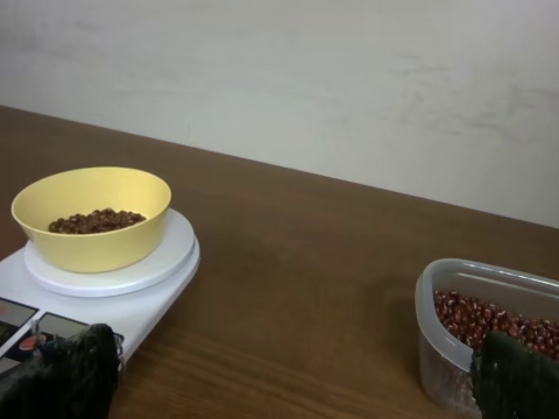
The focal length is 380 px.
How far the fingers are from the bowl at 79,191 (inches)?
13.5 inches
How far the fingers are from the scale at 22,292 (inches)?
11.8 inches
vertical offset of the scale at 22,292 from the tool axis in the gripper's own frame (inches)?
4.4 inches down
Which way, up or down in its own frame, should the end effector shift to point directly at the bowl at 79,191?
down
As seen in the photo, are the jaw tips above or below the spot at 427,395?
above
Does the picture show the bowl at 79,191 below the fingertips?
no
